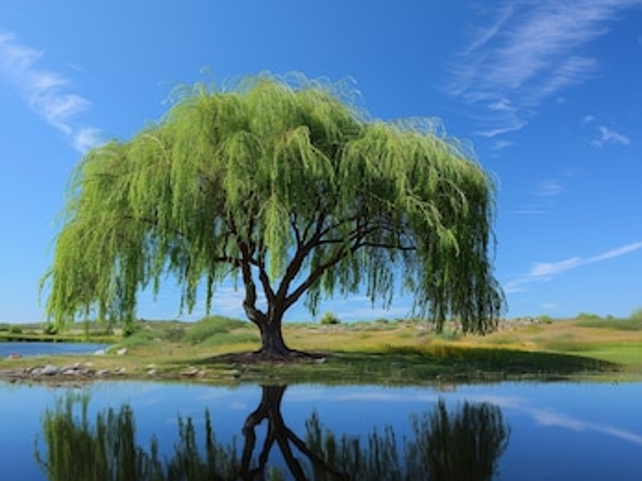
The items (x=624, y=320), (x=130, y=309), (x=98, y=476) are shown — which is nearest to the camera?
(x=98, y=476)

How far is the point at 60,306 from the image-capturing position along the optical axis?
1899 cm

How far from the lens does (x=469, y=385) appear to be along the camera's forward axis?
52.1 ft

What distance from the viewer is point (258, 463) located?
7356 millimetres

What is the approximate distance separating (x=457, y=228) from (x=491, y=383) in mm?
5796

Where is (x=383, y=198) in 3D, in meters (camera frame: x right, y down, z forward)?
(2.03, -1.38, 20.32)

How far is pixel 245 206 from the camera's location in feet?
66.3

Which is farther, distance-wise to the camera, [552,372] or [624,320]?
[624,320]

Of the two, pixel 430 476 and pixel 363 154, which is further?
pixel 363 154

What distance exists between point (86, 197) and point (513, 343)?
25620 millimetres

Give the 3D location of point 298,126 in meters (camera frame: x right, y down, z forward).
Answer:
(-0.74, -3.69, 19.77)

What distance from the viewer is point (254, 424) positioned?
32.2 ft

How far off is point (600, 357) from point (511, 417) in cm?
1691

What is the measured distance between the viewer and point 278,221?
18274 mm

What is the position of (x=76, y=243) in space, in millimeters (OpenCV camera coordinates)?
(-7655, 84, 18722)

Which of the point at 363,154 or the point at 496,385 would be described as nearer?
the point at 496,385

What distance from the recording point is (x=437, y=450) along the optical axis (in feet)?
26.8

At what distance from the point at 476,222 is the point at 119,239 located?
39.7ft

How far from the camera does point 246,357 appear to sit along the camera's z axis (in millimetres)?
20901

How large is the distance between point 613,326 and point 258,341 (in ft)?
77.3

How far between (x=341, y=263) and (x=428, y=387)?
8.85m

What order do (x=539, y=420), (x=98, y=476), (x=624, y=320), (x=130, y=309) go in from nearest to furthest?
(x=98, y=476) → (x=539, y=420) → (x=130, y=309) → (x=624, y=320)

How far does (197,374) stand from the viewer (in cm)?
1694
